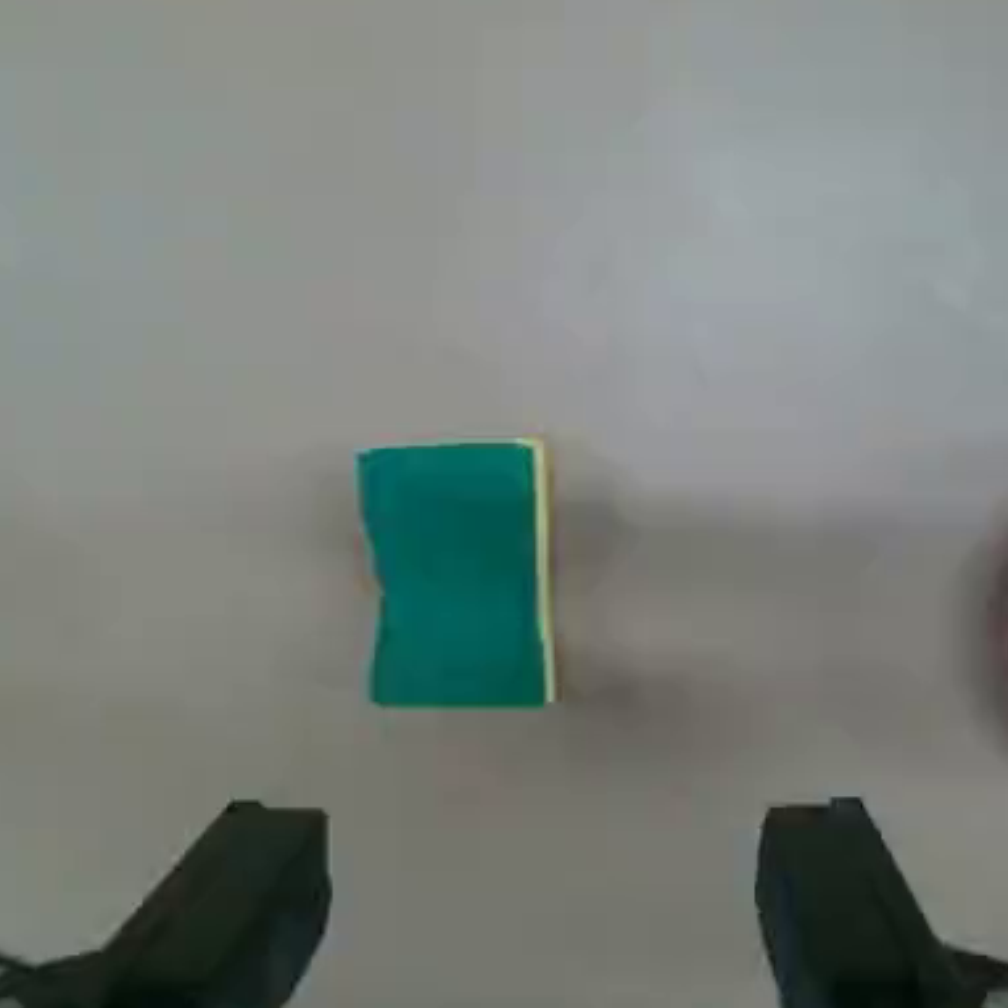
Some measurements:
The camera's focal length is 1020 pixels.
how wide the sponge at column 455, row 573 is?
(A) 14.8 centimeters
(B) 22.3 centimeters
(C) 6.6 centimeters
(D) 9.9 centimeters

(C) 6.6 centimeters

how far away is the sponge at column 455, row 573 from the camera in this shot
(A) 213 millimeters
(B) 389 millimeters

(B) 389 millimeters

